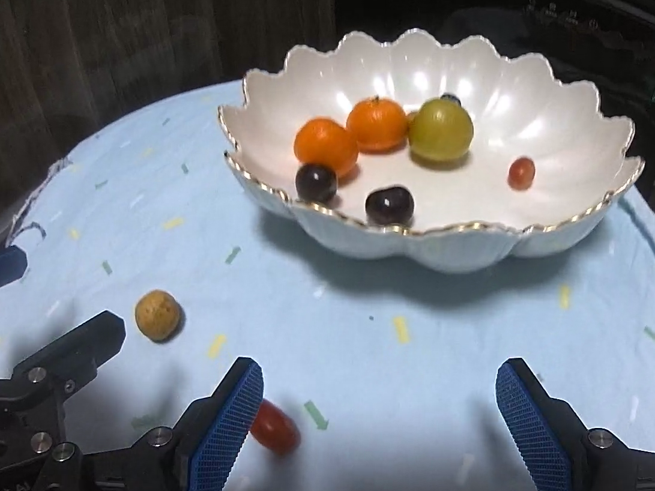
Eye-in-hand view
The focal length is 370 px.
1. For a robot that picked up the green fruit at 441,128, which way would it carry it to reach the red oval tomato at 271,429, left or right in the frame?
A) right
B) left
B) left
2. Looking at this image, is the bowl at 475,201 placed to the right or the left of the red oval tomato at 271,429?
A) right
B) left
A) right
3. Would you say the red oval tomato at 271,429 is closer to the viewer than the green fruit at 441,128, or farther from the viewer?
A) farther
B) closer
B) closer
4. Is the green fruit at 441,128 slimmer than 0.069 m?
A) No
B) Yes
B) Yes
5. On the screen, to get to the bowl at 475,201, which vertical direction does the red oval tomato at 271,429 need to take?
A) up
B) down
A) up
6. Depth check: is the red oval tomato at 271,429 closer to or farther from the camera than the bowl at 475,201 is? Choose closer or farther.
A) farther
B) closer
B) closer
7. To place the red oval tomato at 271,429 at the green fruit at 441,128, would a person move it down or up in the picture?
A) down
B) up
B) up
